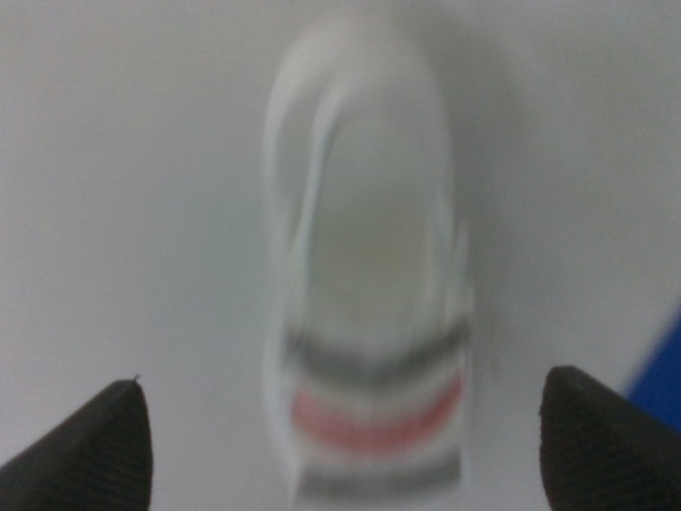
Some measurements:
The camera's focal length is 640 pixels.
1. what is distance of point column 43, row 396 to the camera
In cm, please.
I'd estimate 18.6 cm.
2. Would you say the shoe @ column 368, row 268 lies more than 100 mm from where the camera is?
yes
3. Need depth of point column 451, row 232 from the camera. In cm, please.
It's roughly 17.6 cm from the lens.
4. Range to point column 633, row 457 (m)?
0.088 m, roughly.
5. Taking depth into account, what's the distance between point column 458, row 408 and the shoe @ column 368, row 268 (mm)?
They're about 52 mm apart.
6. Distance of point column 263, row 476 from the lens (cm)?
19.8 cm from the camera.
